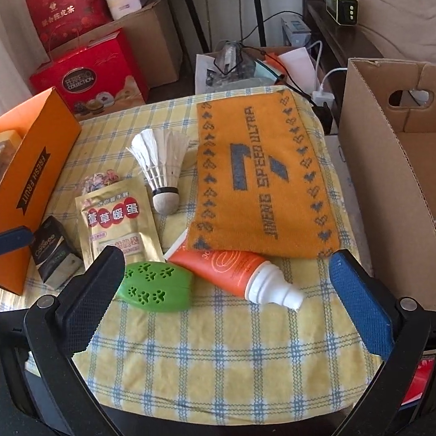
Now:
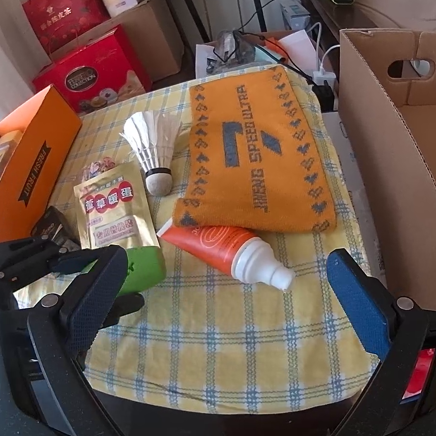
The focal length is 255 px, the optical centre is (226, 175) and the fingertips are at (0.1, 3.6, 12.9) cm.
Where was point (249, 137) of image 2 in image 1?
[257, 162]
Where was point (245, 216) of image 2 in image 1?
[257, 242]
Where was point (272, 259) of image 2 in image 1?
[283, 282]
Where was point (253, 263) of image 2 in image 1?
[266, 286]
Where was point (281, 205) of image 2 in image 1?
[289, 232]
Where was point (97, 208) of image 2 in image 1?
[101, 223]
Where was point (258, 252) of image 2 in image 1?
[271, 276]
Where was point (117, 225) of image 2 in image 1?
[123, 241]
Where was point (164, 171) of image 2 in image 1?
[172, 190]
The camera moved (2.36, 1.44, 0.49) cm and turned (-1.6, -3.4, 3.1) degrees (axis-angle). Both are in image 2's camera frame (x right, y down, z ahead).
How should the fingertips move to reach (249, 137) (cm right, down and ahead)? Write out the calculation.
Same point in image 1: (257, 162)
Lens distortion: small
Corrected for the turn = (257, 162) rotated by (1.6, 3.4, -3.1) degrees = (272, 153)
Shift in x = 272 - 249 = 23 px
Pixels from centre = 272 - 226 = 46 px
Depth = (focal length * move right - pixels from centre * move ahead) / shift = (255 * 2.36 - 46 * 0.49) / 23 = (601.8 - 22.54) / 23 = 579.26 / 23 = 25.2 cm
Right of the camera = (x - centre x) * depth / focal length = (249 - 226) * 25.2 / 255 = 2.3 cm
Down from the camera = (y - centre y) * depth / focal length = (137 - 175) * 25.2 / 255 = -3.8 cm
Offset = (right, down, depth) - fingertips = (2.3, -3.8, 25.2) - (0.1, 3.6, 12.9) = (2.2, -7.4, 12.3) cm
Between the fingers? no
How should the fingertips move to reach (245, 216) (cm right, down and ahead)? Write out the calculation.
Same point in image 1: (257, 242)
Lens distortion: small
Corrected for the turn = (257, 242) rotated by (1.6, 3.4, -3.1) degrees = (276, 233)
Shift in x = 276 - 245 = 31 px
Pixels from centre = 276 - 226 = 50 px
Depth = (focal length * move right - pixels from centre * move ahead) / shift = (255 * 2.36 - 50 * 0.49) / 31 = (601.8 - 24.5) / 31 = 577.3 / 31 = 18.6 cm
Right of the camera = (x - centre x) * depth / focal length = (245 - 226) * 18.6 / 255 = 1.4 cm
Down from the camera = (y - centre y) * depth / focal length = (216 - 175) * 18.6 / 255 = 3.0 cm
Offset = (right, down, depth) - fingertips = (1.4, 3.0, 18.6) - (0.1, 3.6, 12.9) = (1.3, -0.6, 5.7) cm
Between the fingers? no
